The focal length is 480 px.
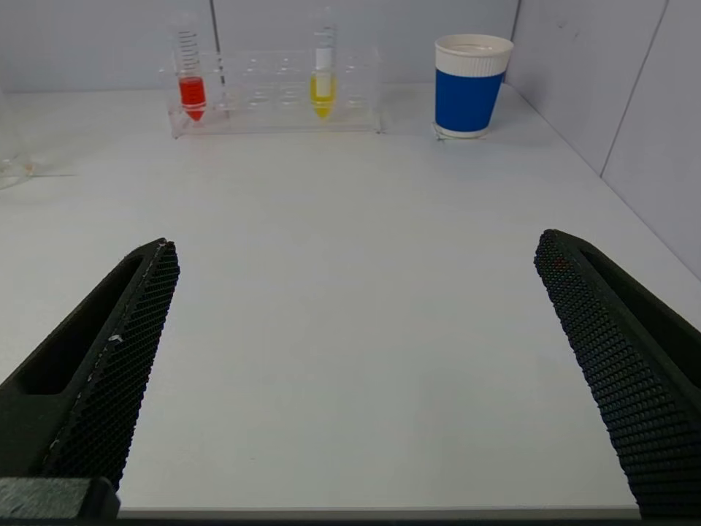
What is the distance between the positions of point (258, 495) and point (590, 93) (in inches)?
18.31

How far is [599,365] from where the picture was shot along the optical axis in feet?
0.325

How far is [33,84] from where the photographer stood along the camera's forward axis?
2.132 ft

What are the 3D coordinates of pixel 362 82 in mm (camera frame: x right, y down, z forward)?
(15, -240, 637)

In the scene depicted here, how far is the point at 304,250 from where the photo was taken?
1.192 ft

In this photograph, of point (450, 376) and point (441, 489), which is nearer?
point (441, 489)

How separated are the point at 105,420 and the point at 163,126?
54.2 cm

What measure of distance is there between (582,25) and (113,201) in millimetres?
481

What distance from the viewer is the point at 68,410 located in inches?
2.79

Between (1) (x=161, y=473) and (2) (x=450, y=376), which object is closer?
(1) (x=161, y=473)

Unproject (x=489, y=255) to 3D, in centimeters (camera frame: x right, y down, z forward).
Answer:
(10.3, -0.6, 36.2)

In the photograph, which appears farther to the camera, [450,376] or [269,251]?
[269,251]

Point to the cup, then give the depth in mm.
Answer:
(469,88), 486 mm

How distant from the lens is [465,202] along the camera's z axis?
421 millimetres

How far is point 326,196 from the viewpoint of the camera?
0.428 metres

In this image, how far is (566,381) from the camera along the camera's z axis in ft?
0.884

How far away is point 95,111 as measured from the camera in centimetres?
59.4

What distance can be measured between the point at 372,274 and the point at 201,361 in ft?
0.435
